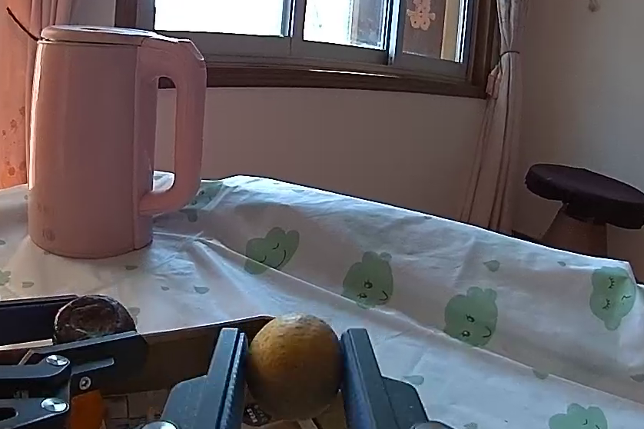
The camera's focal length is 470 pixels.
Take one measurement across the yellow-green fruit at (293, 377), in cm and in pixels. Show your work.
True size ≈ 2.6 cm
Endpoints: (293, 315), (293, 419)
Apparent size = 419 − 315 = 104 px
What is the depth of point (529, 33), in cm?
218.1
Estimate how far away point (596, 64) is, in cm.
193.6
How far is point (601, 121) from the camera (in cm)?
197.9
